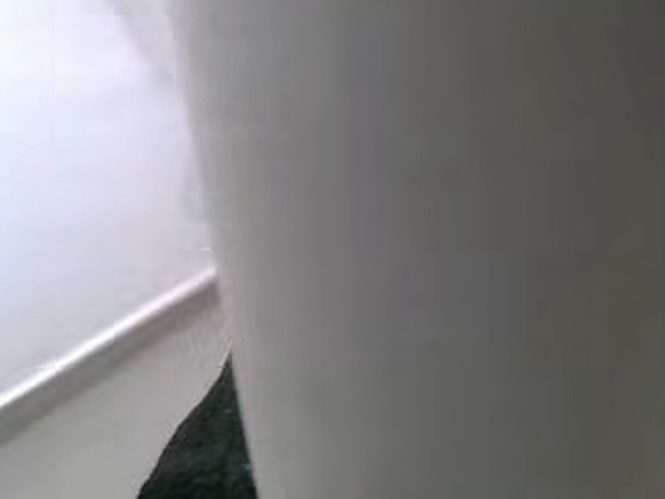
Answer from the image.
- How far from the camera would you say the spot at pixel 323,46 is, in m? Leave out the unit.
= 0.092
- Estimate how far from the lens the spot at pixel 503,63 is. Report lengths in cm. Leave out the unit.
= 8.3
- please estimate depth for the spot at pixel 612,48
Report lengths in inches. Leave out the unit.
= 3.1
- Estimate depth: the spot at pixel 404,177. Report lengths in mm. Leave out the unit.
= 94
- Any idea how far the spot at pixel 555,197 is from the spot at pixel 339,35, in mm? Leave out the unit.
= 33
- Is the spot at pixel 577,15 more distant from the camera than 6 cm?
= Yes.
